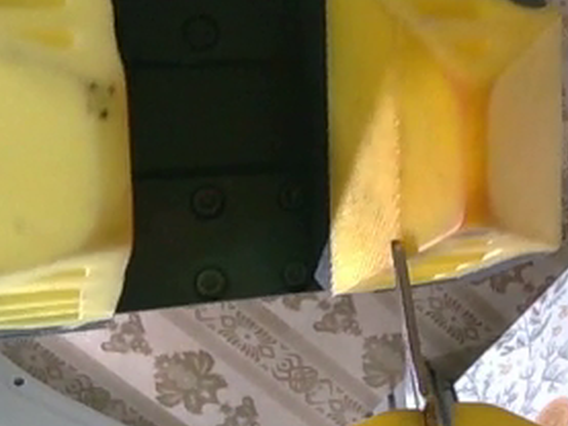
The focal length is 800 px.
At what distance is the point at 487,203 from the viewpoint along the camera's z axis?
3.03 inches

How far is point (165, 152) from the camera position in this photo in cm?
14.6

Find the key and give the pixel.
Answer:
(413, 341)

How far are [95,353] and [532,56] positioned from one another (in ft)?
2.444

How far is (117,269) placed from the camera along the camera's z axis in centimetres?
7.6

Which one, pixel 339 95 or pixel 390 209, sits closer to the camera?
pixel 390 209

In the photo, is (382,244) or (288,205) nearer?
(382,244)

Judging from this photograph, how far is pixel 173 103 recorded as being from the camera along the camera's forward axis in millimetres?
144

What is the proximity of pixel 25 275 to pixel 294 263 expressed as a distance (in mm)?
82

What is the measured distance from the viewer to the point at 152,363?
0.787 m

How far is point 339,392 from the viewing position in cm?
79.1

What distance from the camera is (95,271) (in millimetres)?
76

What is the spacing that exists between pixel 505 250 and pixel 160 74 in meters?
0.074

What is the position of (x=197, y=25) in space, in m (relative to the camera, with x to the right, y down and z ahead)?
(-0.015, -0.033, 0.142)

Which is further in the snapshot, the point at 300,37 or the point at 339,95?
the point at 300,37

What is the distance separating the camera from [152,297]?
0.487 feet

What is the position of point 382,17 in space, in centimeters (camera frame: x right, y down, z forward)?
(1.2, -2.4, 9.8)

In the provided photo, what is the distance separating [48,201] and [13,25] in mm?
19
